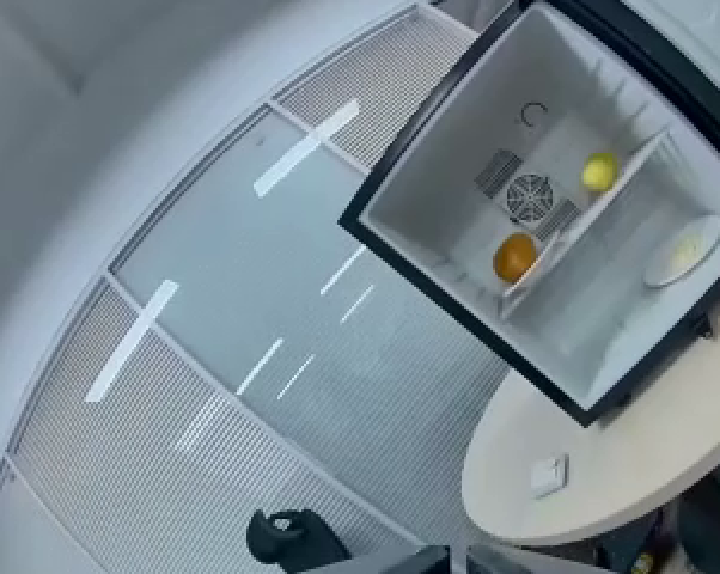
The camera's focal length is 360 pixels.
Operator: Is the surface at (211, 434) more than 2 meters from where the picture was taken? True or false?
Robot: False.
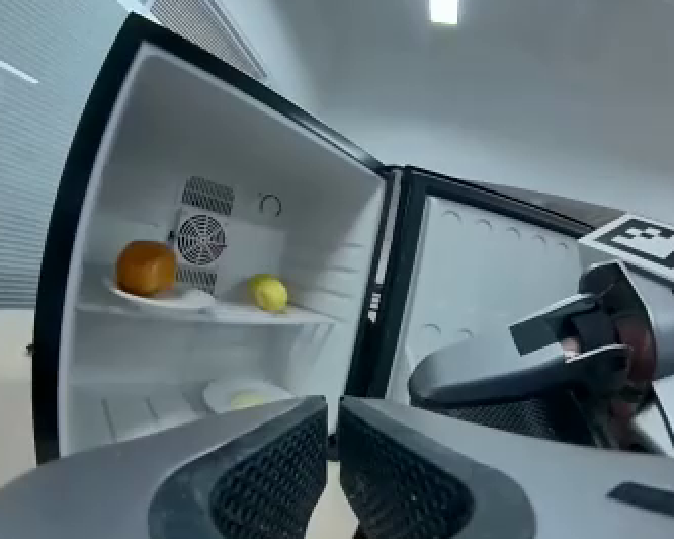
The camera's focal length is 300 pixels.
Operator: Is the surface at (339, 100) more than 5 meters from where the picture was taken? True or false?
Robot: False.
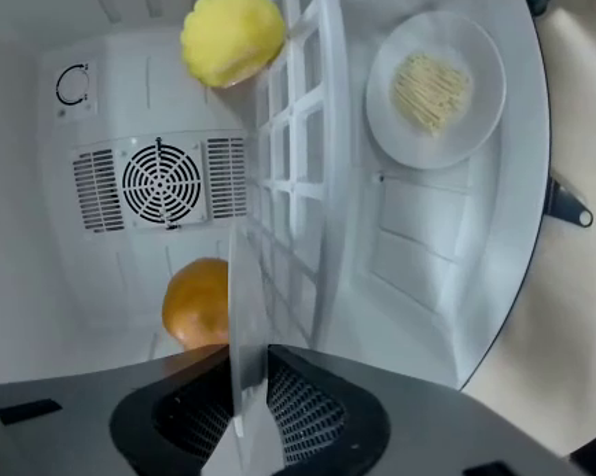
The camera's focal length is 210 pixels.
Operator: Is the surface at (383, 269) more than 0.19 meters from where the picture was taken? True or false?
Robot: True.
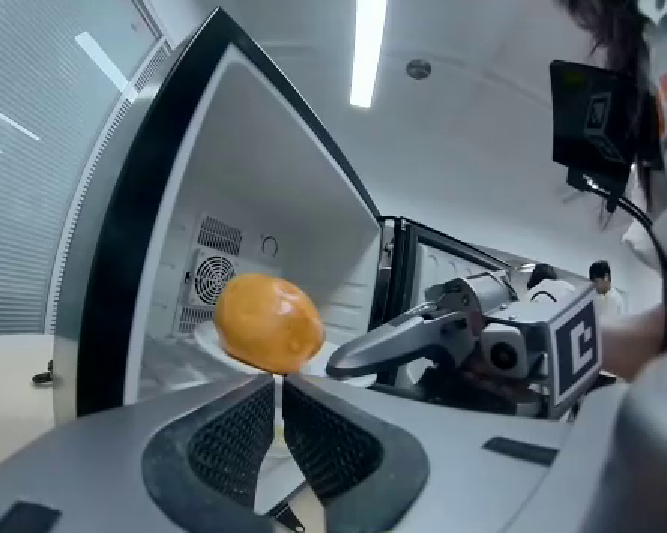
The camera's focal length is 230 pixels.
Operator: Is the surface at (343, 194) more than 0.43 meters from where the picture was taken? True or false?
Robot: False.
